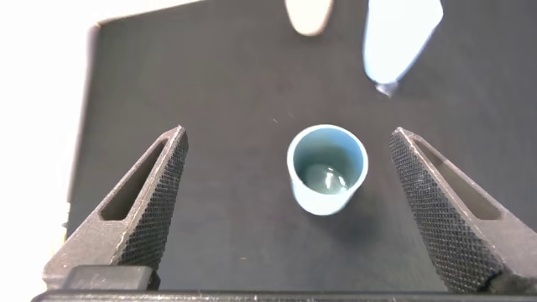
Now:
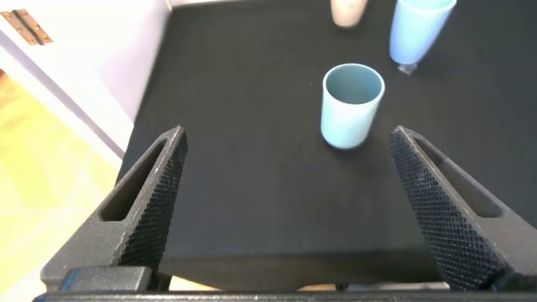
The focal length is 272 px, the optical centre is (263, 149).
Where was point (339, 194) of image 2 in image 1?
[321, 277]
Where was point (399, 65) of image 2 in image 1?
[377, 84]
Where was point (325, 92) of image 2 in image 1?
[291, 170]
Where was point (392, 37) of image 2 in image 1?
[365, 54]
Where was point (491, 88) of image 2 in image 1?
[483, 107]
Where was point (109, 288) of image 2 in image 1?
on the gripper
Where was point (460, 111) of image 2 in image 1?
[451, 144]
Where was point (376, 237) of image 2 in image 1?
out of view
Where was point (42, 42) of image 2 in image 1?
out of view
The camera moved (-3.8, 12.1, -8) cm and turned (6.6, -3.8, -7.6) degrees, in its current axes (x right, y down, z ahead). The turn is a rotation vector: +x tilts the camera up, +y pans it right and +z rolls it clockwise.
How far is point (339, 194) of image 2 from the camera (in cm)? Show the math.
In image 1: (321, 277)
Lens distortion: small
With the camera's turn undone = (321, 277) rotated by (-6.6, 3.8, 7.6) degrees = (323, 328)
Shift in y = 328 - 194 = 134 px
Pixels from centre = 328 - 149 = 179 px
Depth = (focal length * move down - pixels from centre * move ahead) / shift = (272 * 12.1 - 179 * (-8)) / 134 = (3291.2 - (-1432)) / 134 = 4723.2 / 134 = 35.2 cm
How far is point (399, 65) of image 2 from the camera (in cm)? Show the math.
In image 1: (377, 84)
Lens distortion: small
With the camera's turn undone = (377, 84) rotated by (-6.6, 3.8, 7.6) degrees = (402, 132)
Shift in y = 132 - 65 = 67 px
Pixels from centre = 132 - 149 = -17 px
Depth = (focal length * move down - pixels from centre * move ahead) / shift = (272 * 12.1 - (-17) * (-8)) / 67 = (3291.2 - 136) / 67 = 3155.2 / 67 = 47.1 cm
